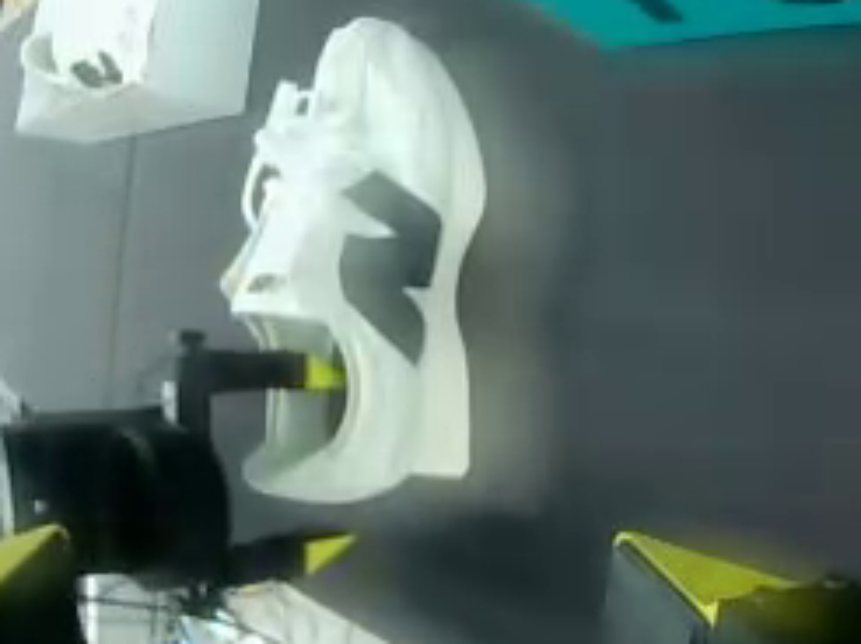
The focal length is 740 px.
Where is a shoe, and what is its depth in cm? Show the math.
Position in the image: (362, 190)
Opposite edges: (339, 500), (365, 18)
Size in pixels = sqrt((365 - 339)^2 + (500 - 18)^2) = 483 px
Actual size ≈ 28.0 cm
Depth = focal length * actual size / size in pixels = 740 * 28.0 / 483 = 42.9 cm
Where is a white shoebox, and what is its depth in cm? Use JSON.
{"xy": [113, 15], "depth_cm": 67.8}
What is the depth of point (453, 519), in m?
0.422
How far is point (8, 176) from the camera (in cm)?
120.3
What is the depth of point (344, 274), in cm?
38.3
